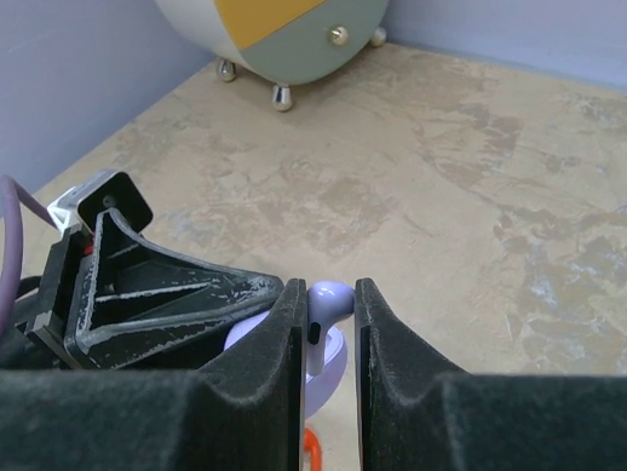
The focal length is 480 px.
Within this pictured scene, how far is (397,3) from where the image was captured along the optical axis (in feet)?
1.915

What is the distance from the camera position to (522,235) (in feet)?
1.188

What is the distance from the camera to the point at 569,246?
1.131 feet

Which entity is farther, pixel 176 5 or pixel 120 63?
pixel 120 63

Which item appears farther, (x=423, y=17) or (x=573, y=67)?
(x=423, y=17)

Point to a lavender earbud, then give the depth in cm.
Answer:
(328,300), 13.5 cm

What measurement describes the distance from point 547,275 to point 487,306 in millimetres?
51

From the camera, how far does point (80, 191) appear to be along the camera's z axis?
28.9 cm

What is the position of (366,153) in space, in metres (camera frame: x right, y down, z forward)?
(0.052, -0.081, 0.470)

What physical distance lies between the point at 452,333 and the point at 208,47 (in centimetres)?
42.1

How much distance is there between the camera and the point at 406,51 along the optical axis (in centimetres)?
57.0

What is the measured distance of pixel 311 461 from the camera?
0.294m

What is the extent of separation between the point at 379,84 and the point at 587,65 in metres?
0.218

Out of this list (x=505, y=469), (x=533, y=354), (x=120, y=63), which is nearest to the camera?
(x=505, y=469)

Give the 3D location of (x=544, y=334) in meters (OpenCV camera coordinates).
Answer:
(0.154, 0.066, 0.308)

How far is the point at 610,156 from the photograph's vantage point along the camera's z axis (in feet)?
1.274

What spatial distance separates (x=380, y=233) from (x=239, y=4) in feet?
0.812

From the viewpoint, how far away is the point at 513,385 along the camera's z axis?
0.108ft
